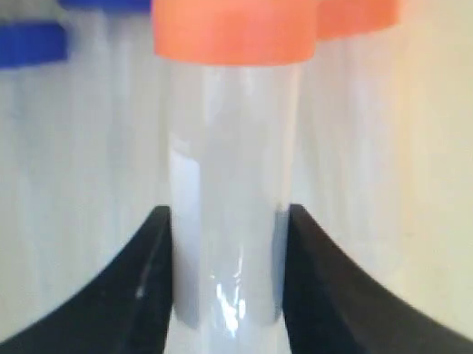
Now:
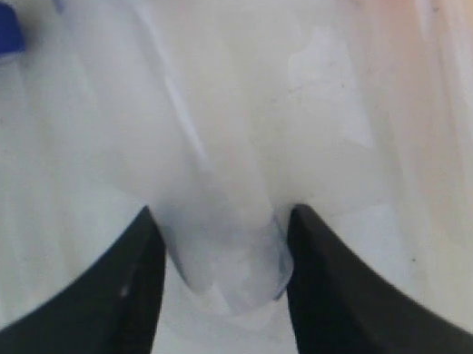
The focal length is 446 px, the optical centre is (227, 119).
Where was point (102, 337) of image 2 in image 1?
on the gripper
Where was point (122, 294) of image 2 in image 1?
on the gripper
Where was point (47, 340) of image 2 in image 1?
on the gripper
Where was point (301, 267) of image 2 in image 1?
on the gripper
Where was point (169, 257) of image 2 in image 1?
on the gripper
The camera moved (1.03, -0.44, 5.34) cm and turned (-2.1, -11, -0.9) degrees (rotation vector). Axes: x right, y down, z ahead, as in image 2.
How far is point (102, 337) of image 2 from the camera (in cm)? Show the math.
Same point in image 1: it moves with the camera, so can't triangulate
Estimated depth ≈ 6.5 cm
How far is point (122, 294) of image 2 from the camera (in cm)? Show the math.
Same point in image 1: it moves with the camera, so can't triangulate
Estimated depth ≈ 7.7 cm
